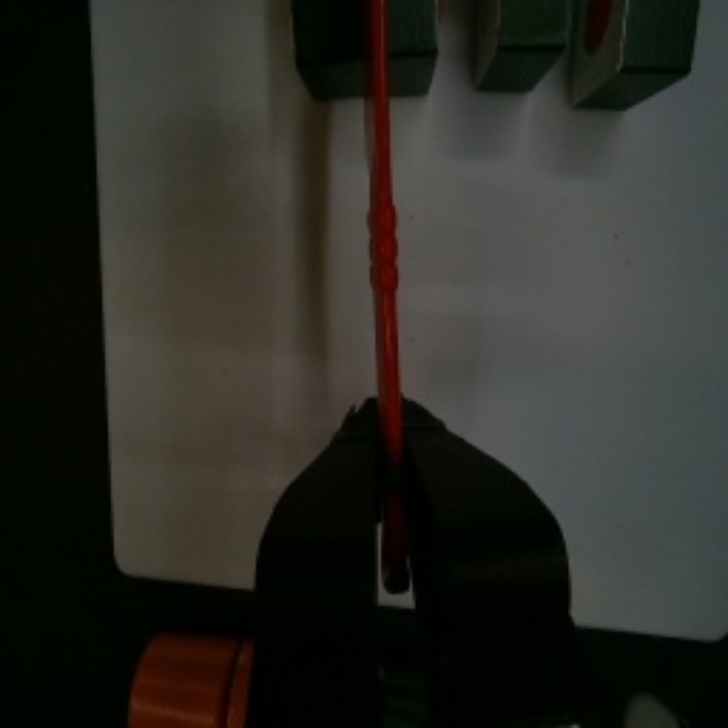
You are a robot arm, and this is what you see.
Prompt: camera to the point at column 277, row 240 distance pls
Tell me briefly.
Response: 0.173 m.

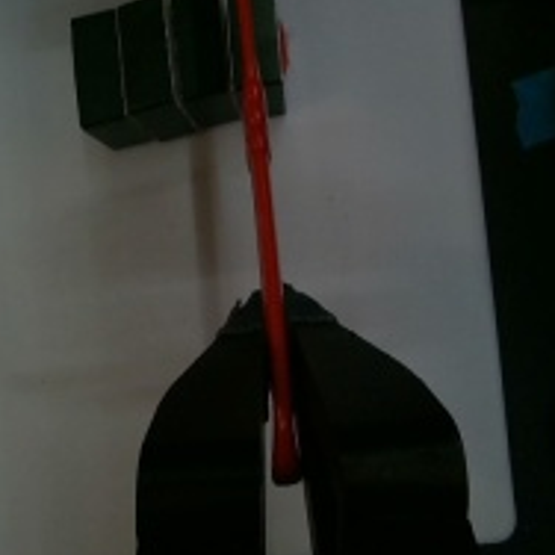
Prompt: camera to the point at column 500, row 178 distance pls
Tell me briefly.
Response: 0.202 m.

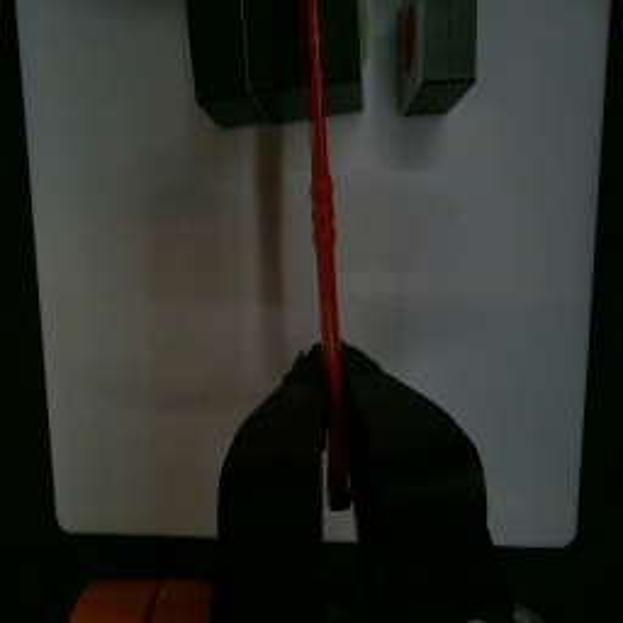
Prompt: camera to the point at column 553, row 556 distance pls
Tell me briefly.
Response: 0.187 m.

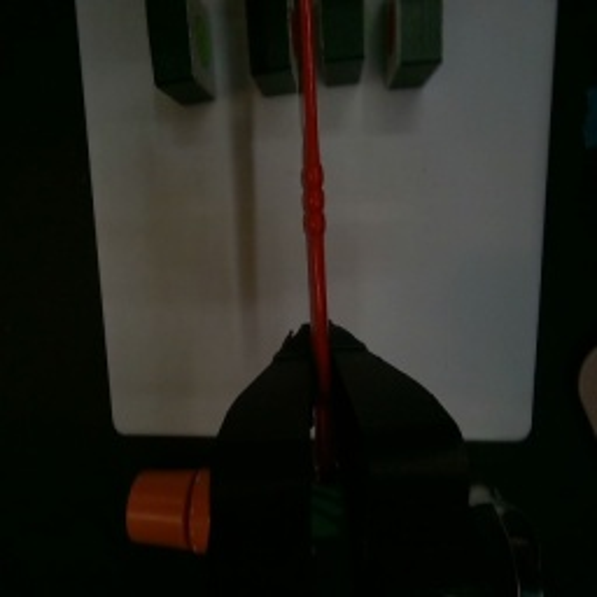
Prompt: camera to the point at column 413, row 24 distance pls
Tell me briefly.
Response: 0.166 m.

